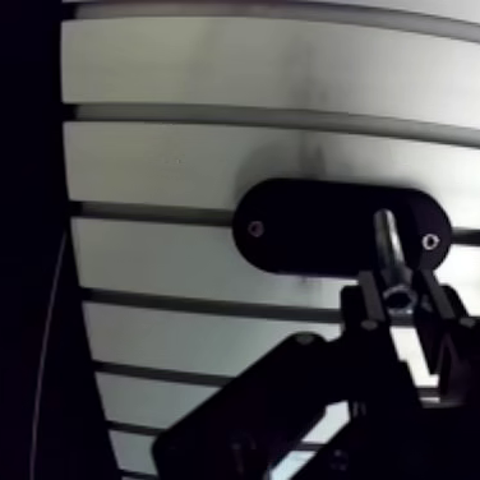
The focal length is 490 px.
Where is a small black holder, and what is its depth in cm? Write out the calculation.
Location: (303, 218)
Edges: (234, 222), (450, 238)
Apparent size = √((450 − 234)² + (238 − 222)²) = 217 px
True size ≈ 10.2 cm
Distance = focal length × true size ÷ apparent size = 490 × 10.2 ÷ 217 = 23.0 cm
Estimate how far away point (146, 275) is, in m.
0.246
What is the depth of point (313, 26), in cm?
20.0
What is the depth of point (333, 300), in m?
0.253
